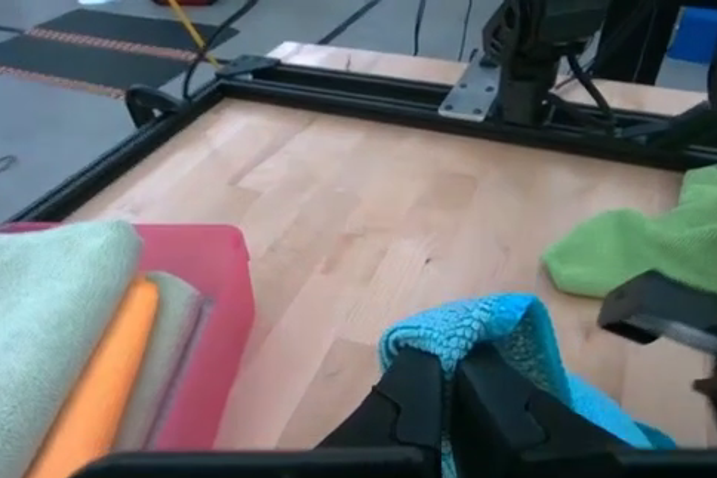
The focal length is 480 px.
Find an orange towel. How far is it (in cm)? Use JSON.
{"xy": [79, 438], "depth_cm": 22.1}
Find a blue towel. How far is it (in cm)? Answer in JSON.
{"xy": [468, 327], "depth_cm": 9.7}
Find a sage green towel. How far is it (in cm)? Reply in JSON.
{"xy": [30, 311], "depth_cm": 23.9}
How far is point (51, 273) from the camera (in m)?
0.255
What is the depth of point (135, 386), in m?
0.260
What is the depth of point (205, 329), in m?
0.276
